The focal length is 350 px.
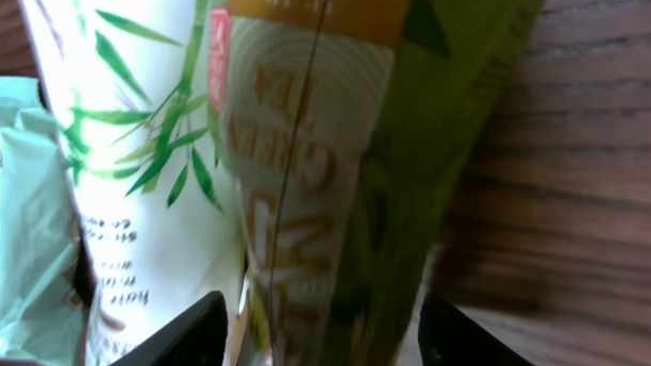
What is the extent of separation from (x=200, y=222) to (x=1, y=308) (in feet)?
0.34

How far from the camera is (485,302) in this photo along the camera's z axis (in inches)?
3.84

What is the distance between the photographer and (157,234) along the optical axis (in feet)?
0.28

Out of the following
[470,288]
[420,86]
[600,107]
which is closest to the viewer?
[420,86]

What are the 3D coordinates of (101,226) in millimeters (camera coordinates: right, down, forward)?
(-53, 10, 81)

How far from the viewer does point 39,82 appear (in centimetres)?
11.5

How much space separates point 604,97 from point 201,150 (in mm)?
92

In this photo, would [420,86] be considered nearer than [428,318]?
Yes

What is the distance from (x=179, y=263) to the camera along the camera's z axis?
91 millimetres

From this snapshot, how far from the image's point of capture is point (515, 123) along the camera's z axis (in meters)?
0.08

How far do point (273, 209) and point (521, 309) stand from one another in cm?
8.0

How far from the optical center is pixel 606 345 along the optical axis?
9.0cm

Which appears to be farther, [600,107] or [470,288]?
[470,288]

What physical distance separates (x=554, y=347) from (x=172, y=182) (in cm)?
11.0

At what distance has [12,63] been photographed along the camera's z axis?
0.14m

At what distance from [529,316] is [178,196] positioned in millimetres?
98

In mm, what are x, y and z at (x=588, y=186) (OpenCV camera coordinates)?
(62, 1, 81)

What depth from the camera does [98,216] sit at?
3.15 inches

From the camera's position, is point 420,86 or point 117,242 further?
point 117,242

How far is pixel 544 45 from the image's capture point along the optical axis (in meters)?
0.08

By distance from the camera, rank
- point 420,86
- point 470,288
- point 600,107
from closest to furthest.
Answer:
1. point 420,86
2. point 600,107
3. point 470,288

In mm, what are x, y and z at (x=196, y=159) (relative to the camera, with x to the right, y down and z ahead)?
(-31, -6, 83)

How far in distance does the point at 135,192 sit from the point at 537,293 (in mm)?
105
